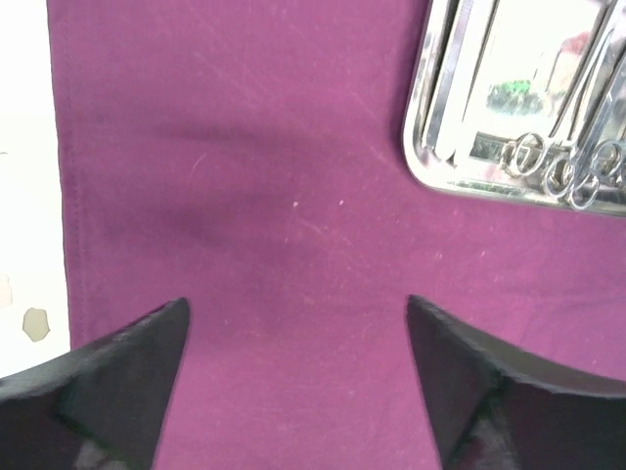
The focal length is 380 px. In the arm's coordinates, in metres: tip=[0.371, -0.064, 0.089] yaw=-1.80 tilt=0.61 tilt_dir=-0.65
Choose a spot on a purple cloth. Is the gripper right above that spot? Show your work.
Purple cloth: at (238, 180)
Spot straight below the gripper: (267, 245)
Error right in the picture ≈ -0.014 m
Error up in the picture ≈ 0.037 m
Picture right, in the arm's axes = (cos(yaw), sin(yaw)) = (cos(-1.80), sin(-1.80)) = (-0.227, -0.974)
Picture up, in the arm's axes = (-sin(yaw), cos(yaw)) = (0.974, -0.227)
Move = error right × picture right + error up × picture up = -0.014 × (-0.227, -0.974) + 0.037 × (0.974, -0.227) = (0.039, 0.005) m
New position = tip + move = (0.371, -0.064) + (0.039, 0.005) = (0.410, -0.059) m
Length of the move = √(0.039² + 0.005²) = 0.039 m
Lined up (within 0.02 m)? 0.039 ≥ 0.02, so no
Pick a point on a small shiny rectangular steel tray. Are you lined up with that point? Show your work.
Small shiny rectangular steel tray: at (515, 110)
Spot straight below the gripper: (267, 245)
Error right in the picture ≈ 0.156 m
Error up in the picture ≈ 0.075 m
Picture right, in the arm's axes = (cos(yaw), sin(yaw)) = (cos(-1.80), sin(-1.80)) = (-0.227, -0.974)
Picture up, in the arm's axes = (-sin(yaw), cos(yaw)) = (0.974, -0.227)
Move = error right × picture right + error up × picture up = 0.156 × (-0.227, -0.974) + 0.075 × (0.974, -0.227) = (0.038, -0.169) m
New position = tip + move = (0.371, -0.064) + (0.038, -0.169) = (0.409, -0.233) m
Length of the move = √(0.038² + (-0.169)²) = 0.173 m
Lined up (within 0.02 m)? 0.173 ≥ 0.02, so no
